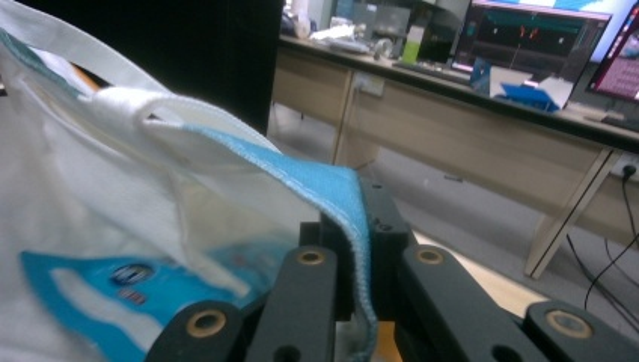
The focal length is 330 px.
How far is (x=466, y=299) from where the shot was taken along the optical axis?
0.191 feet

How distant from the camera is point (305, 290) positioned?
0.200 ft

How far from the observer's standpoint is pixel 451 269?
0.07 metres

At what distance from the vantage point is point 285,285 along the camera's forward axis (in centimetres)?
6.2

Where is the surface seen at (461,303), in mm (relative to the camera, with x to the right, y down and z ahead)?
(25, 22, 57)

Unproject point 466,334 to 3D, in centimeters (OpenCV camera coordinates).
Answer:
(2.3, 2.4, 5.1)

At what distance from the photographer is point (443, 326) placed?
5.4 centimetres

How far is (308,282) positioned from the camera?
6.3 centimetres

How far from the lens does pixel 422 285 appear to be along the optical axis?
0.06 m

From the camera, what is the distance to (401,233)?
0.08m

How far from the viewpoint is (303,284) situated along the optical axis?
0.205 feet

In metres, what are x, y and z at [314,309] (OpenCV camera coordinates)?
(-0.001, 0.022, 0.056)
